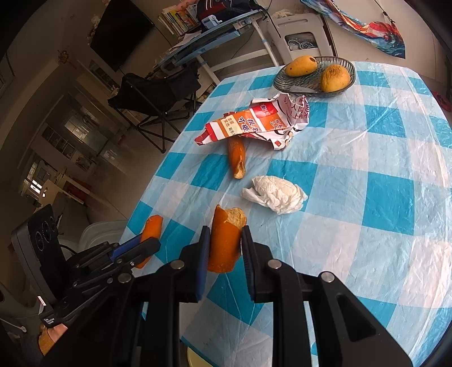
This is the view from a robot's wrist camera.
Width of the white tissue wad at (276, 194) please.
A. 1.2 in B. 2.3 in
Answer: A.
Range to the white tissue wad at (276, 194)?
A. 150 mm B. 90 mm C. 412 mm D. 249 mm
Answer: A.
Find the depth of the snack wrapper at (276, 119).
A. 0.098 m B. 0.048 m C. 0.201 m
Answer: C.
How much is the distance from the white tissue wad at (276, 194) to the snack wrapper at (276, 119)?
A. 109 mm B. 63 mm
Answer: A.
